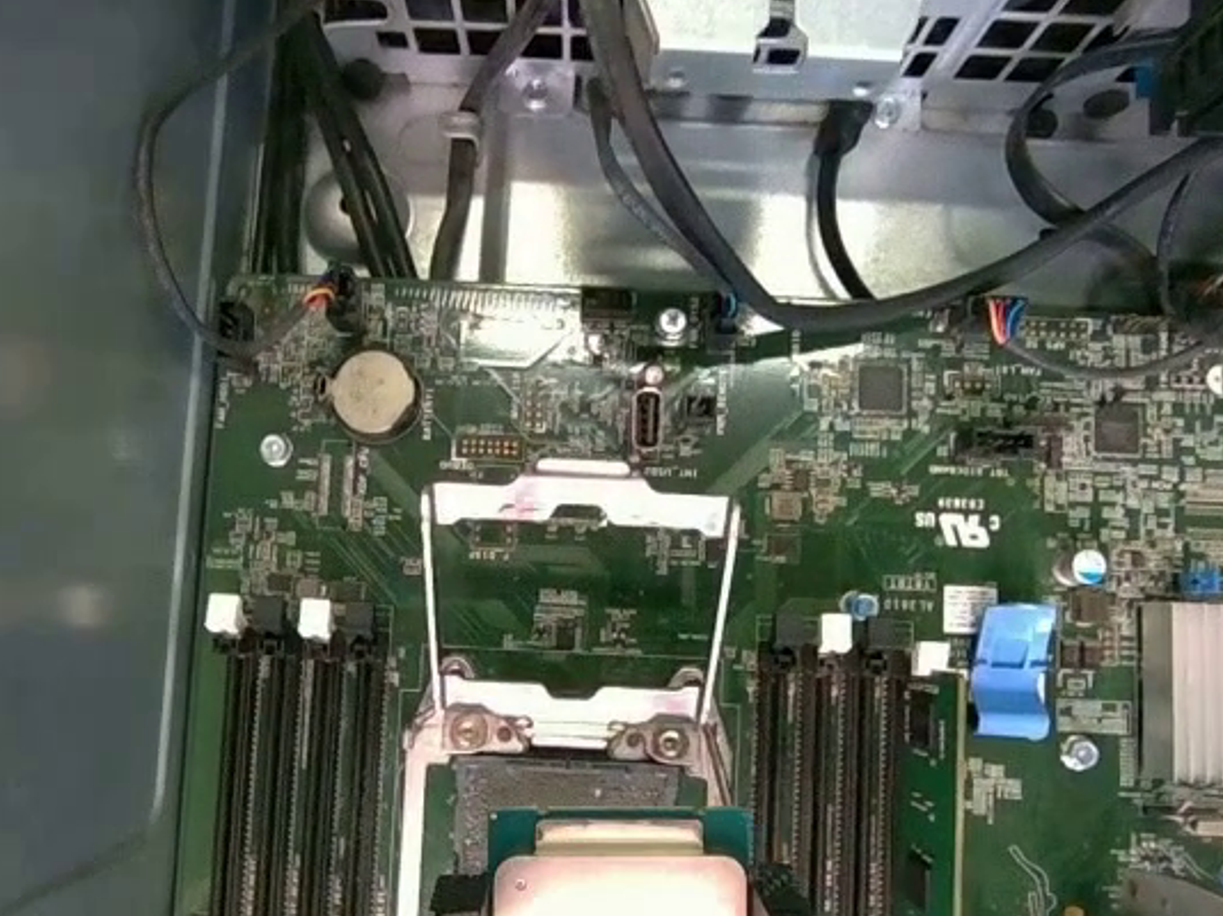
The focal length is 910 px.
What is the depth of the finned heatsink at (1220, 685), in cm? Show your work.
Physical size ≈ 4.2 cm
Edges: (1220, 603), (1220, 786)
Size in the image = 786 − 603 = 183 px
Depth = focal length × physical size ÷ size in the image = 910 × 4.2 ÷ 183 = 20.9 cm
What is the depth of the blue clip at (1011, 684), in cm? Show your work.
Physical size ≈ 3.2 cm
Edges: (1008, 739), (1016, 602)
Size in the image = √((1016 − 1008)² + (739 − 602)²) = 137 px
Depth = focal length × physical size ÷ size in the image = 910 × 3.2 ÷ 137 = 21.3 cm
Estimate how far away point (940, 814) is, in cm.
18.7
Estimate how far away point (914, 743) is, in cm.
20.0
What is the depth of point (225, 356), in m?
0.21
